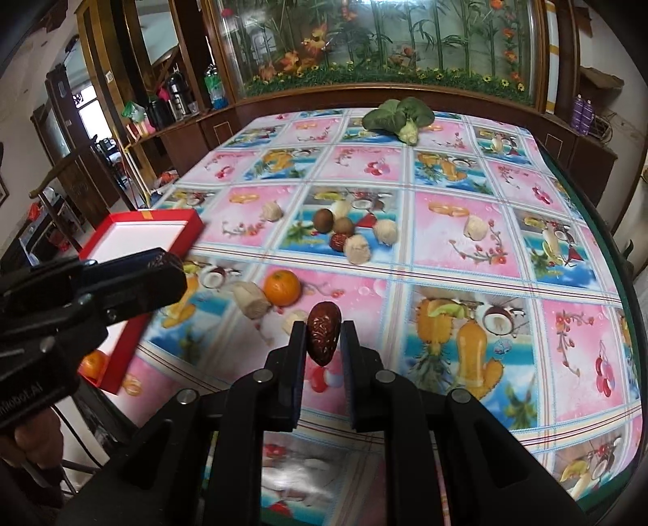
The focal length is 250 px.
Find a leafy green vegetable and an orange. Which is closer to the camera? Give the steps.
Leafy green vegetable: at (403, 117), depth ~ 38.4 cm
Orange: at (282, 287), depth ~ 20.7 cm
Comparison: 20.7 < 38.4
Closer: orange
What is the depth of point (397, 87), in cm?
95.3
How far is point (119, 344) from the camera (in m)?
0.186
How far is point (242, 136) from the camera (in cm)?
56.1
